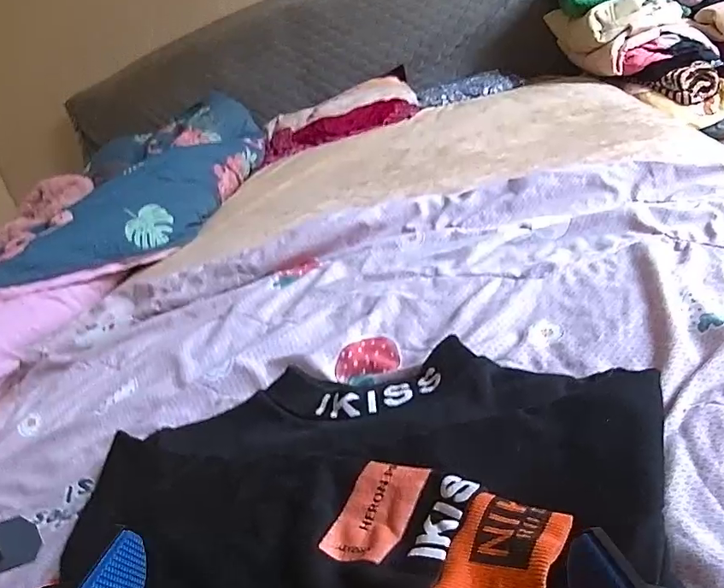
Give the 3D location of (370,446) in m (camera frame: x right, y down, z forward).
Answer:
(0.005, 0.094, 0.317)

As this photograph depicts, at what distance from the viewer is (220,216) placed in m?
1.226

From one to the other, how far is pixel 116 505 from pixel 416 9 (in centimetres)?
192.4

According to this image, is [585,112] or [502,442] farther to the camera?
[585,112]

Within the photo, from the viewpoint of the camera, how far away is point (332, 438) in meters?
0.336

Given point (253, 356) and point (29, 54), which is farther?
point (29, 54)

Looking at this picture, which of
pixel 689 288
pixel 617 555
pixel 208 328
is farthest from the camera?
pixel 208 328

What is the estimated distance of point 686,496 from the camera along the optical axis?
0.717 ft

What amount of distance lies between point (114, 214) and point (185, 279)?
18.50 inches

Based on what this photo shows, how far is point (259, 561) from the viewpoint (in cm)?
24.8

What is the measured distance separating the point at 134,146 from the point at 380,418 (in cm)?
182.7

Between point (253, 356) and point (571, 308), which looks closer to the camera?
point (571, 308)

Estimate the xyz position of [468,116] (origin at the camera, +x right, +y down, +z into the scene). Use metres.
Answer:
(0.285, -0.488, 1.352)

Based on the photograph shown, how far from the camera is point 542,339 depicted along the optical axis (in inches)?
15.05

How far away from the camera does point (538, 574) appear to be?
19.5 centimetres

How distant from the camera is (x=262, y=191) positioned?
1305 mm

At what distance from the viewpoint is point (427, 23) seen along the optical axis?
5.799 ft

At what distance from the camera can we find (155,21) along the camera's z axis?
202.1 centimetres

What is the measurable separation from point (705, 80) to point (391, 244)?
3.961ft

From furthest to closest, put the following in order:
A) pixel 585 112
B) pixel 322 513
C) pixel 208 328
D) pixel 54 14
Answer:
pixel 54 14
pixel 585 112
pixel 208 328
pixel 322 513

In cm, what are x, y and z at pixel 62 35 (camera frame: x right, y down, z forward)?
(-142.5, -134.3, 205.1)

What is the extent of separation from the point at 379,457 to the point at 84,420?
1.163 ft

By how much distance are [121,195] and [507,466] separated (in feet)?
3.434
